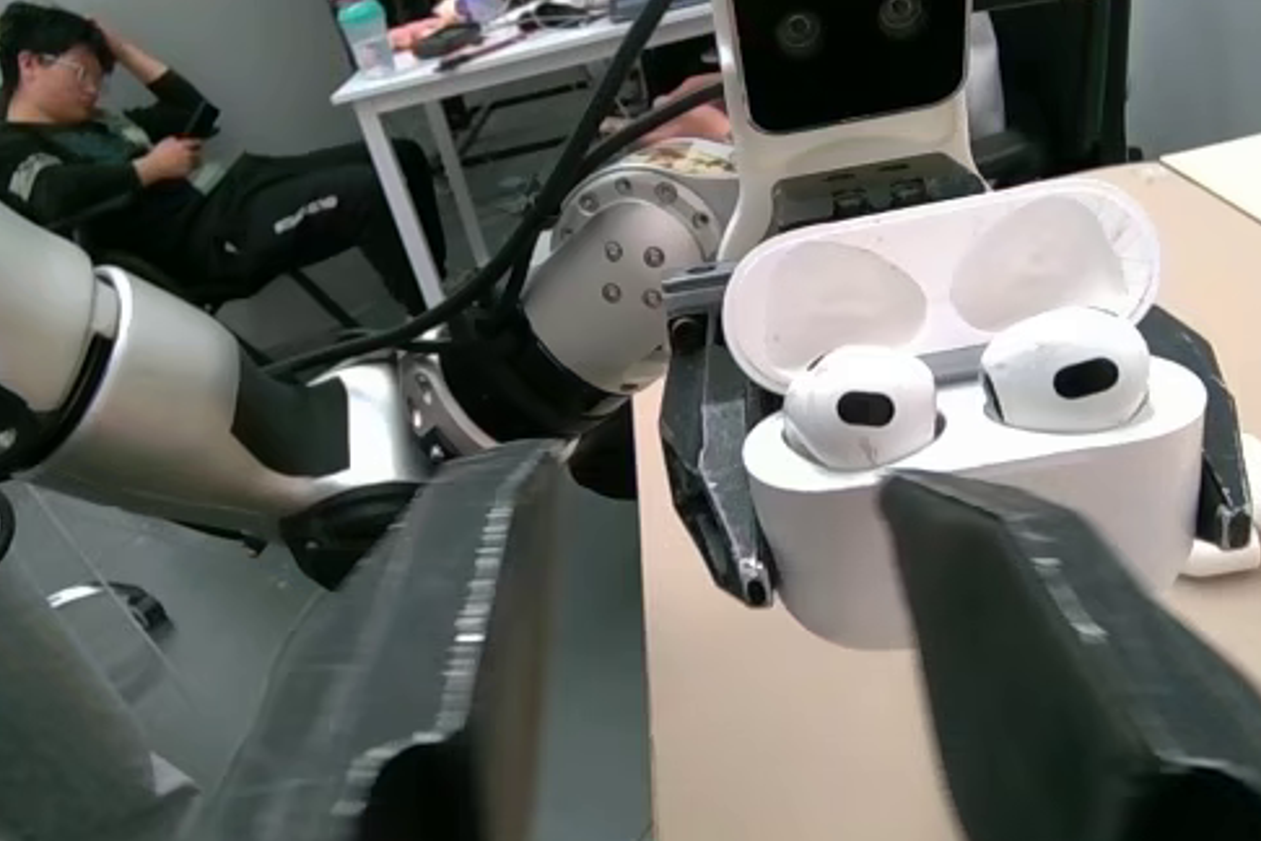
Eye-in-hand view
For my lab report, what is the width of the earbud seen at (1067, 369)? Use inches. 0.7 in
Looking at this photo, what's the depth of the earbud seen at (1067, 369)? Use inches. 4.5 in
